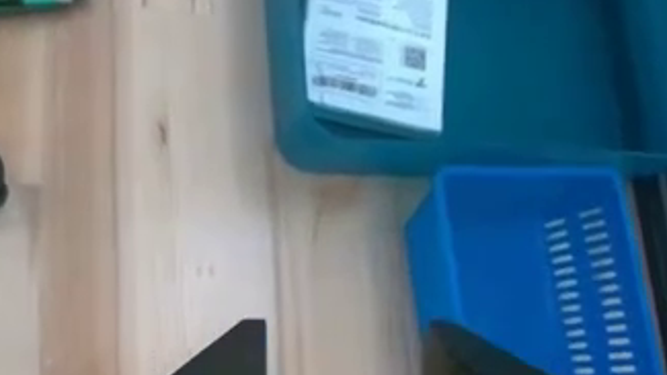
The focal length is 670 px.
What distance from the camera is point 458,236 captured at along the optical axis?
1.248 ft

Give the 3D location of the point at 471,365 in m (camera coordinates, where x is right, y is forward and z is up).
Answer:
(0.018, 0.086, -0.023)

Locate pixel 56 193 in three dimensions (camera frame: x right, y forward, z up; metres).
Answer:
(-0.132, 0.308, -0.003)

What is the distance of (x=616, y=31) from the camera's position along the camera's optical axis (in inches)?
18.27

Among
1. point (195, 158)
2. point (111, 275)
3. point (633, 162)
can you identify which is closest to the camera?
point (111, 275)

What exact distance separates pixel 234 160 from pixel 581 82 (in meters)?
0.244

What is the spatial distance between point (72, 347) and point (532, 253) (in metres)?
0.259

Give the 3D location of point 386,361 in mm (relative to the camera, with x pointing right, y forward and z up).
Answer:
(28, 346, -92)

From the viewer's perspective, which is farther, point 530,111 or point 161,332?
point 530,111

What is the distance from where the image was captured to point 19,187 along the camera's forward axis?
0.302m

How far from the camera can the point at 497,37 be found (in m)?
0.438

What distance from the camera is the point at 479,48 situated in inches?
16.94

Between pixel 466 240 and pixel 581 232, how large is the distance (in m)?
0.063

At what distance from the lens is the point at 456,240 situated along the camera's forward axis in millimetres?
379

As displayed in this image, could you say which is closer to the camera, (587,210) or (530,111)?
(587,210)

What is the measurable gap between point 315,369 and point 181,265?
8.5 cm

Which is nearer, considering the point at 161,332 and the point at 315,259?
the point at 161,332

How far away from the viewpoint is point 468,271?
0.377 meters

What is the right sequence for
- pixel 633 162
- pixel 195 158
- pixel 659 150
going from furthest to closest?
pixel 659 150 > pixel 633 162 > pixel 195 158

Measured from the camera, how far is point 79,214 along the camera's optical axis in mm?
309

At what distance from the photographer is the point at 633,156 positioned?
1.179ft

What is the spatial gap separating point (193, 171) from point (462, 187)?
136mm

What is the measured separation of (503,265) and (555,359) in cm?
6.0
